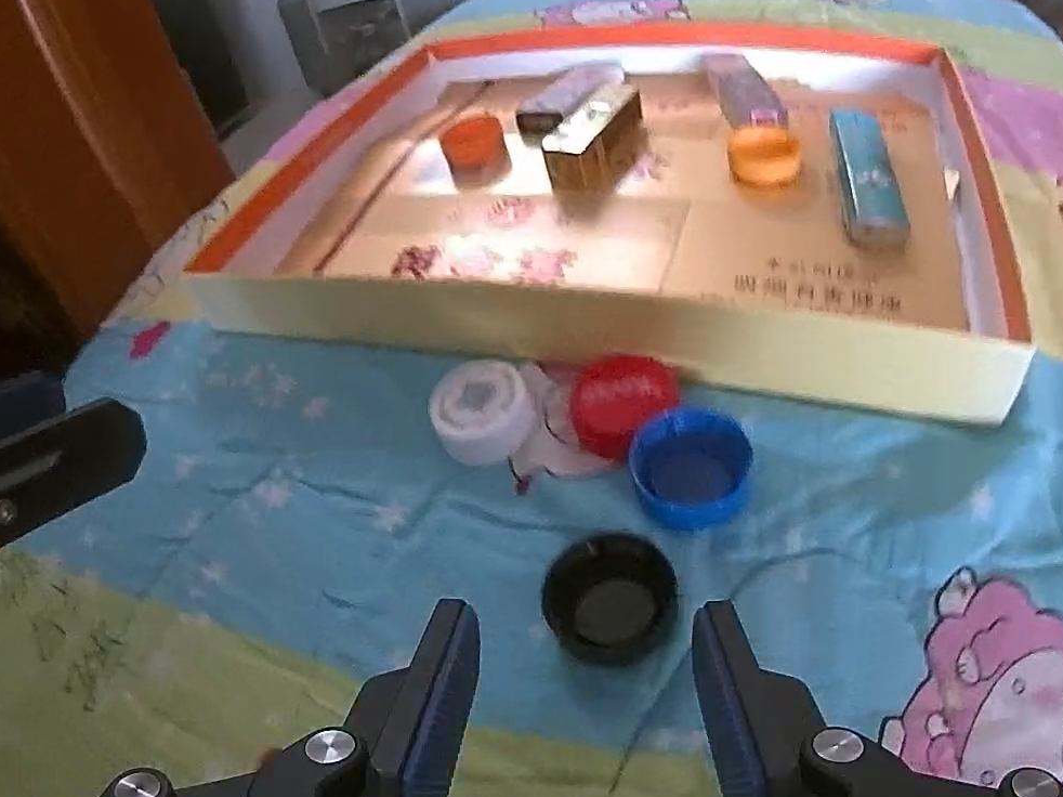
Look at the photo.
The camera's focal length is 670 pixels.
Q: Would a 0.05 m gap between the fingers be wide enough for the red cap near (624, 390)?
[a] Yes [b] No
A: a
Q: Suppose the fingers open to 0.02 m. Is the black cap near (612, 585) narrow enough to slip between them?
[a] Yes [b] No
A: b
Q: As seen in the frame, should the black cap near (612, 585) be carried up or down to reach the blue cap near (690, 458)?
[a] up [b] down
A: a
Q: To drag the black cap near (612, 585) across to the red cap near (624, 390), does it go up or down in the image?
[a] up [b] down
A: a
